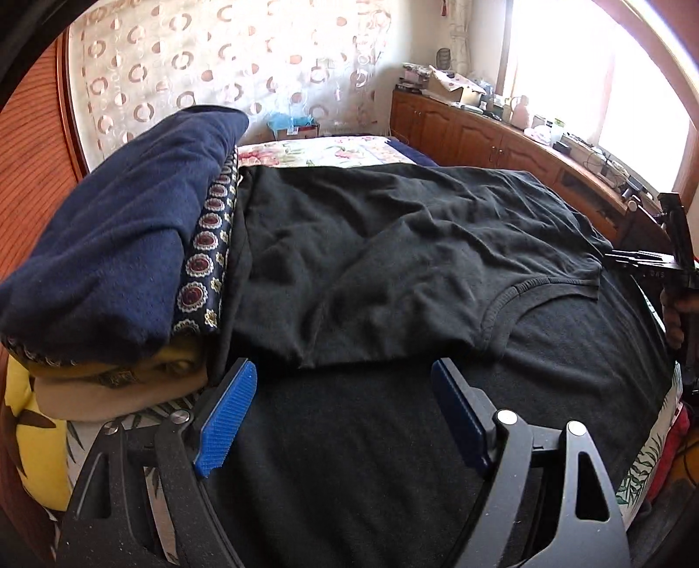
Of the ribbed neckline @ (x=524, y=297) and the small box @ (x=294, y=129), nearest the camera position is the ribbed neckline.
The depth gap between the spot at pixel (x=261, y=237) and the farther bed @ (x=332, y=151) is 86.0 cm.
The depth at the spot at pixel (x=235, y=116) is 21.6 cm.
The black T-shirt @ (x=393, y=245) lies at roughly 19.6 cm from the camera.
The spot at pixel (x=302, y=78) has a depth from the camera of 137.7 cm.
